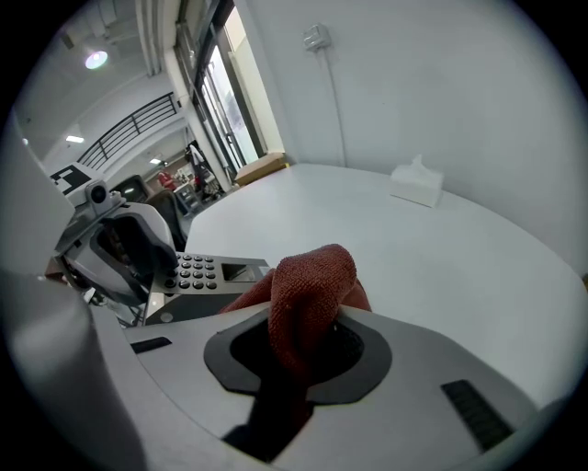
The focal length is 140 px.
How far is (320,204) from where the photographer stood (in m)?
0.320

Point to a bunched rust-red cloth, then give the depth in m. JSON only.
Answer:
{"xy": [312, 272], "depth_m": 0.071}

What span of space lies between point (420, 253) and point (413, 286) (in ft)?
0.180

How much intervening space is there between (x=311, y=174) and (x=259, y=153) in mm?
1363

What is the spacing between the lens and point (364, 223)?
23.2cm

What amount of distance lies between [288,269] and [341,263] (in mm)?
31

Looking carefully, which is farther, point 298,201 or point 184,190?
point 184,190

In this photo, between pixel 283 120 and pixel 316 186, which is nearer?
pixel 316 186

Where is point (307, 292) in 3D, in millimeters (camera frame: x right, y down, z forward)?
(4, 29, 66)

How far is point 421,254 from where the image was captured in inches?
6.05

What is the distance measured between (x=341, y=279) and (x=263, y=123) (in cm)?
175.8

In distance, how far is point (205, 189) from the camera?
3.300 meters

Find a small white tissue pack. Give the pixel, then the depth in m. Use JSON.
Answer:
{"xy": [414, 183], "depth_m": 0.213}

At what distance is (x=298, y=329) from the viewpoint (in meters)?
0.068

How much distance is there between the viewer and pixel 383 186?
310mm

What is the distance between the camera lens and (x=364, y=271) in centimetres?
16.5

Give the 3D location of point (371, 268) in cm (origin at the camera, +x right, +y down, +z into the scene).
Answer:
(9.4, 4.5, 16.6)

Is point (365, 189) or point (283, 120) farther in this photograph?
point (283, 120)

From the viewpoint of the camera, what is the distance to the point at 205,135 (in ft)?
9.391
